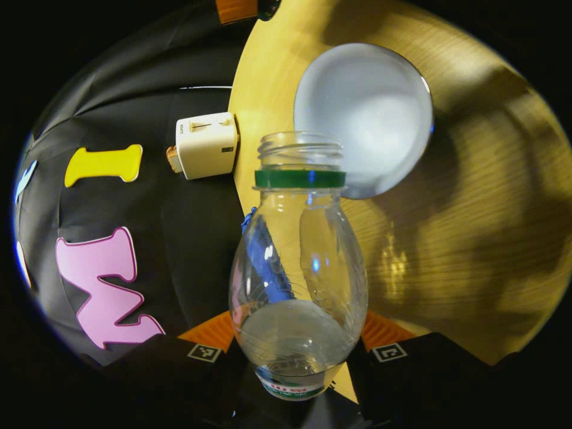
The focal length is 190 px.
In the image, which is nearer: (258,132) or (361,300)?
(361,300)

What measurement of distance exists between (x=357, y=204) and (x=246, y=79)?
41.3 centimetres

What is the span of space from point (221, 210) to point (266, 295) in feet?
1.612

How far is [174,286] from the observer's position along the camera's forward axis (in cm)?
37.4

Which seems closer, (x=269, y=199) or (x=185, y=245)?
(x=269, y=199)

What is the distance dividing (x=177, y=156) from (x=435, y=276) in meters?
0.573

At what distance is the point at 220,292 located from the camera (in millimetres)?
423

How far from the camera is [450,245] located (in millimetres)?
77

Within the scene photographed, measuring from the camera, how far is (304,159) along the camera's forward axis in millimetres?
74

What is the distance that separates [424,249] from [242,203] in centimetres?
50.8

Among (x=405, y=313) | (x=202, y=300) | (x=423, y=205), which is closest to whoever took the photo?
(x=423, y=205)

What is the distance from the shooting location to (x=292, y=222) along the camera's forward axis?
0.073m

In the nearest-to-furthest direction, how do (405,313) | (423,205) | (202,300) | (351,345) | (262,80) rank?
(351,345) → (423,205) → (405,313) → (262,80) → (202,300)

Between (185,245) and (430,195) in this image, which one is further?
(185,245)

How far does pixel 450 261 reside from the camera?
0.256ft

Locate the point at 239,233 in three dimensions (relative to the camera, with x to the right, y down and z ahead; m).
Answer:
(-0.129, 0.060, 0.524)

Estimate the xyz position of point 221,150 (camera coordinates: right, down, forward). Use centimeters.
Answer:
(-16.6, -18.3, 44.5)

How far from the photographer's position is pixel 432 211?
8.6 cm

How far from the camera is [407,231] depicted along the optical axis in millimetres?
107

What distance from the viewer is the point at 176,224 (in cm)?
44.4

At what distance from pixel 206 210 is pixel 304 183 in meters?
0.490

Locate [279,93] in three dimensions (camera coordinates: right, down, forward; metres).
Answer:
(-0.014, -0.190, 0.219)

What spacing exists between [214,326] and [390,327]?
0.331ft
